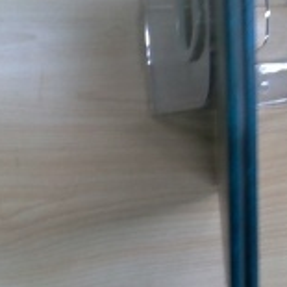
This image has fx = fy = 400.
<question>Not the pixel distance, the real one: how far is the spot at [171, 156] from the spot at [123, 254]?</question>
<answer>10.4 cm</answer>
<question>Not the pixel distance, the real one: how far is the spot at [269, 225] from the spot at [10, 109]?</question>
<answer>27.7 cm</answer>
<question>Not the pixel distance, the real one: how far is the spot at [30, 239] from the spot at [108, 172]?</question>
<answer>9.3 cm</answer>
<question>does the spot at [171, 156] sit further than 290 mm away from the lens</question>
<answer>yes</answer>
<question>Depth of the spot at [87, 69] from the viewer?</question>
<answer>36.5 cm</answer>
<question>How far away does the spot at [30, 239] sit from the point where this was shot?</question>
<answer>35.6 cm</answer>
